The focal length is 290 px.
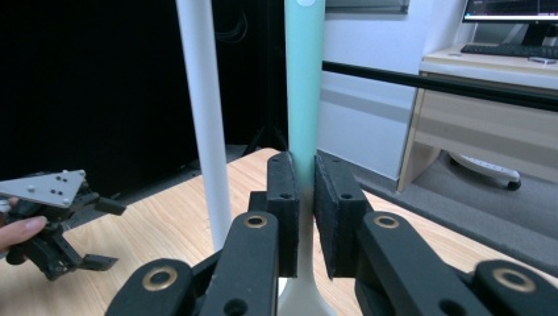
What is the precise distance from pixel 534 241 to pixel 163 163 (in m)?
1.90

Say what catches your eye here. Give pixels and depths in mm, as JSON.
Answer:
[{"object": "handle", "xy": [303, 79], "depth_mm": 86}, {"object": "pole", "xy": [203, 119], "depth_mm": 188}]

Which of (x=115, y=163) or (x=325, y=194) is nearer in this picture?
(x=325, y=194)

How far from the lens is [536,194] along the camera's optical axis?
1.58m

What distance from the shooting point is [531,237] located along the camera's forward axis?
50.90 inches

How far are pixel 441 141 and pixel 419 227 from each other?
3.381ft

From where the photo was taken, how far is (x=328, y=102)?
1.73 metres

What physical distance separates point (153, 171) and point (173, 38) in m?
0.74

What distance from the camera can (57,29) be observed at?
44.16 inches

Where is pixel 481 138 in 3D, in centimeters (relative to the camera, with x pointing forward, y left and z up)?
(123.7, -88.8, 8.7)

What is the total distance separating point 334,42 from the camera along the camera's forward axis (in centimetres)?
158.0

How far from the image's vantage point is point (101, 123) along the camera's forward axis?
1.36 m

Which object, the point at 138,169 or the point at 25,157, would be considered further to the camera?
the point at 138,169

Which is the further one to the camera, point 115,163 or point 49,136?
point 115,163

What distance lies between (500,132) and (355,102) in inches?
26.63

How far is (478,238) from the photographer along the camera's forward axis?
1.29 m

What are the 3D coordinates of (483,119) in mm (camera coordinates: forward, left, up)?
(1207, -878, 169)

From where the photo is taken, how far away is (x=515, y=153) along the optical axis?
1165mm
